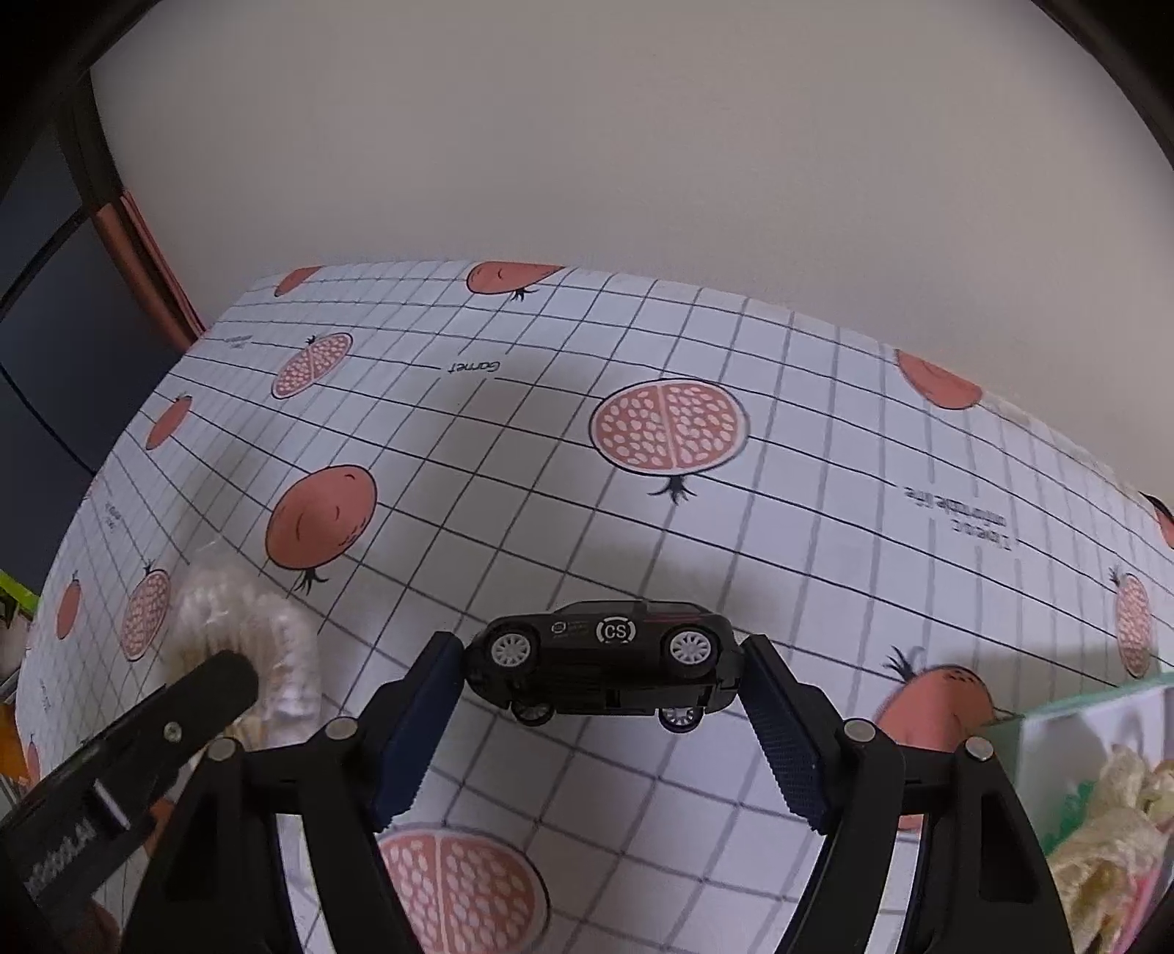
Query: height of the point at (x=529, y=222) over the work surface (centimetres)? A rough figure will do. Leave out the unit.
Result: 3
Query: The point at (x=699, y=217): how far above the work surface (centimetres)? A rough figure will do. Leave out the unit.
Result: 4
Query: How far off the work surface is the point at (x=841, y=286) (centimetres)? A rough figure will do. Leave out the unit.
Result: 2
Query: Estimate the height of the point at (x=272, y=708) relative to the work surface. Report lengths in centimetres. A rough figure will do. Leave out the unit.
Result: 5
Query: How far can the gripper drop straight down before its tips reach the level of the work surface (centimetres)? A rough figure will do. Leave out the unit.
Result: 3
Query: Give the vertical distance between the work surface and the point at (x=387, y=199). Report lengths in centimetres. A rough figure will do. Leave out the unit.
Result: 6
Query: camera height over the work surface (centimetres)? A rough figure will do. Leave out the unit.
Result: 16
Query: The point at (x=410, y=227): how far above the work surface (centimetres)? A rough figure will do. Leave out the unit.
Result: 3
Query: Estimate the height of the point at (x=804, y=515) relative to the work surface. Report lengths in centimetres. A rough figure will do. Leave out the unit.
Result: 0
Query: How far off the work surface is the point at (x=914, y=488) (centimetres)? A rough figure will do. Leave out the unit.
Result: 0
